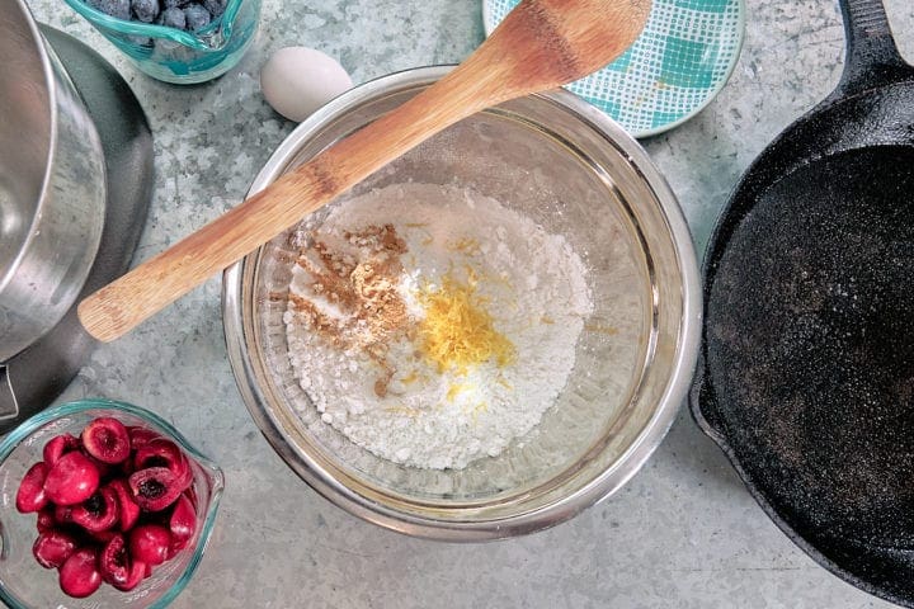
Prompt: I'd like to know the width of the white egg.
Response: I'd estimate 0.042 m.

Prompt: I want to know how far the dry ingredient mixture at <432, 321> is from the bowl rim at <519, 518>.
Response: Roughly 0.128 m in a straight line.

Prompt: Planning a pinch grasp: is the dry ingredient mixture narrower than the 0.08 m finger gap? Answer yes or no.
Response: No.

Prompt: I'm about to grab the bowl rim at <519, 518>. How wide is it?
Response: Roughly 0.247 m.

Prompt: How long is the wooden spoon handle at <276, 207>, measured along its longest visible side?
Response: Around 0.232 m, longest side.

Prompt: More than 0.01 m wide: is that true of the wooden spoon handle at <276, 207>? Answer yes or no.
Response: Yes.

Prompt: Work out how far the red cherry at <71, 480> is from the camera's viewpoint.
Response: It's roughly 0.690 m from the lens.

Prompt: What's the distance from my viewpoint to the dry ingredient mixture?
Response: Roughly 0.737 m from the viewpoint.

